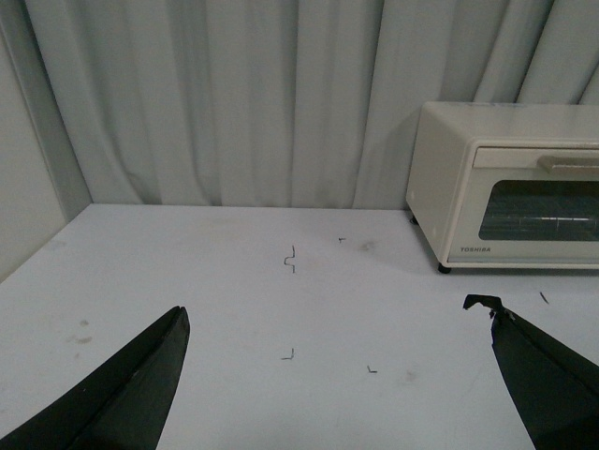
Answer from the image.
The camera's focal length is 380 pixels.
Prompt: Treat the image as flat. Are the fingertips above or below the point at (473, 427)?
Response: above

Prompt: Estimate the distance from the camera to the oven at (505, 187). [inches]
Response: 17.8

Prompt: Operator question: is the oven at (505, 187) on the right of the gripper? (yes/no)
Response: yes

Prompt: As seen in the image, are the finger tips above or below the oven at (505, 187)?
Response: below

